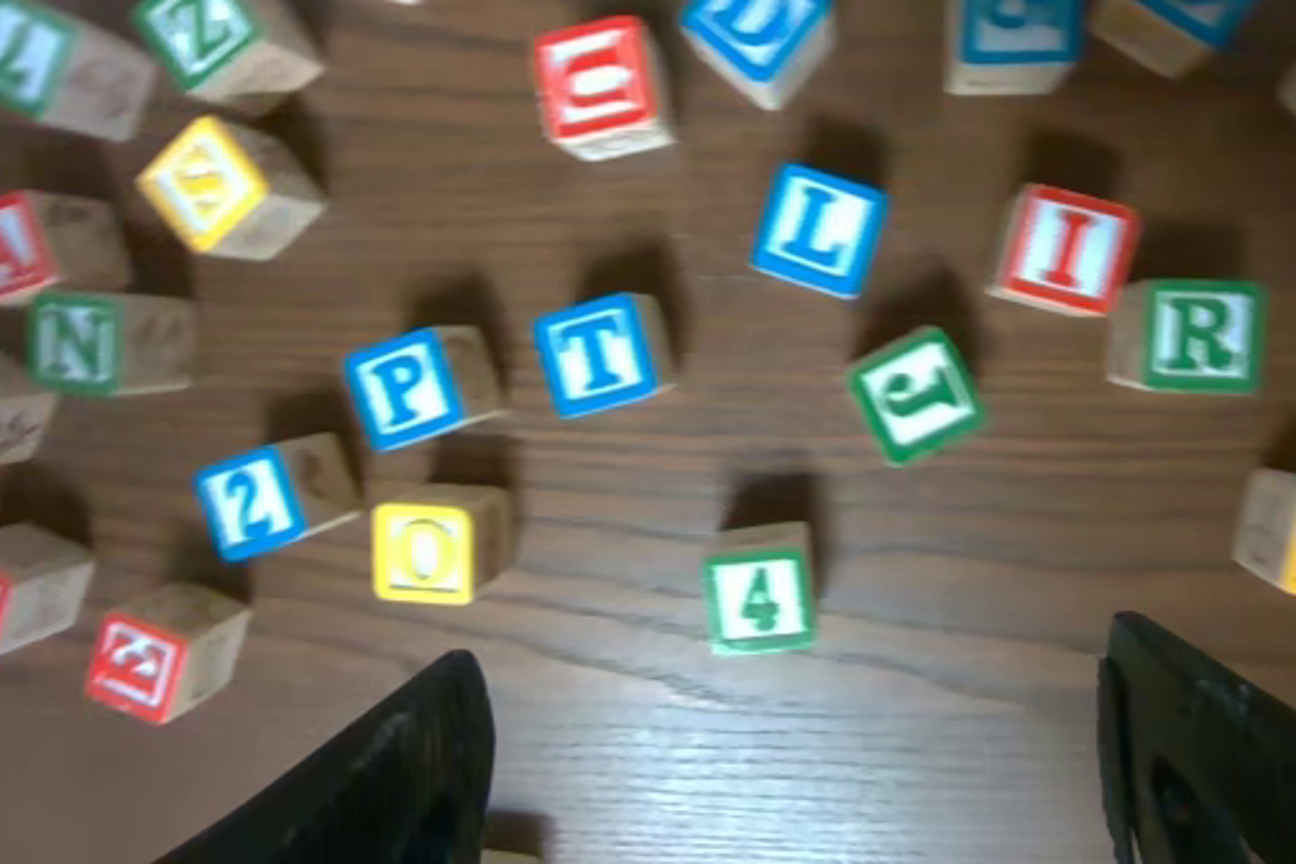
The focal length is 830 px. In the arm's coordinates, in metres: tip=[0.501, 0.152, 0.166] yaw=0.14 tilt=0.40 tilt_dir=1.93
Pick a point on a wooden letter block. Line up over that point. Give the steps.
Wooden letter block: pixel (175, 635)
Where the gripper would land: (823, 491)
Gap right in the picture ~ -0.202 m
Gap up in the picture ~ -0.046 m
Picture right, in the arm's axes = (cos(yaw), sin(yaw)) = (cos(0.14), sin(0.14)) = (0.990, 0.140)
Picture up, in the arm's axes = (-sin(yaw), cos(yaw)) = (-0.140, 0.990)
Move = gap right * picture right + gap up * picture up = -0.202 * (0.990, 0.140) + (-0.046) * (-0.140, 0.990) = (-0.194, -0.074) m
Target = tip + move = (0.501, 0.152) + (-0.194, -0.074) = (0.307, 0.078) m
Length of the move = sqrt((-0.194)**2 + (-0.074)**2) = 0.208 m
Already lined up (within 0.02 m)? 0.208 >= 0.02, so no
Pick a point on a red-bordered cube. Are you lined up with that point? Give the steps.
Red-bordered cube: pixel (1072, 233)
Where the gripper would land: (823, 491)
Gap right in the picture ~ 0.067 m
Gap up in the picture ~ 0.075 m
Picture right, in the arm's axes = (cos(yaw), sin(yaw)) = (cos(0.14), sin(0.14)) = (0.990, 0.140)
Picture up, in the arm's axes = (-sin(yaw), cos(yaw)) = (-0.140, 0.990)
Move = gap right * picture right + gap up * picture up = 0.067 * (0.990, 0.140) + 0.075 * (-0.140, 0.990) = (0.056, 0.084) m
Target = tip + move = (0.501, 0.152) + (0.056, 0.084) = (0.557, 0.236) m
Length of the move = sqrt(0.056**2 + 0.084**2) = 0.101 m
Lined up (within 0.02 m)? 0.101 >= 0.02, so no
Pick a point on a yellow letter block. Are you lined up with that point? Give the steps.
Yellow letter block: pixel (440, 522)
Where the gripper would land: (823, 491)
Gap right in the picture ~ -0.112 m
Gap up in the picture ~ -0.007 m
Picture right, in the arm's axes = (cos(yaw), sin(yaw)) = (cos(0.14), sin(0.14)) = (0.990, 0.140)
Picture up, in the arm's axes = (-sin(yaw), cos(yaw)) = (-0.140, 0.990)
Move = gap right * picture right + gap up * picture up = -0.112 * (0.990, 0.140) + (-0.007) * (-0.140, 0.990) = (-0.110, -0.023) m
Target = tip + move = (0.501, 0.152) + (-0.110, -0.023) = (0.391, 0.129) m
Length of the move = sqrt((-0.110)**2 + (-0.023)**2) = 0.112 m
Lined up (within 0.02 m)? 0.112 >= 0.02, so no
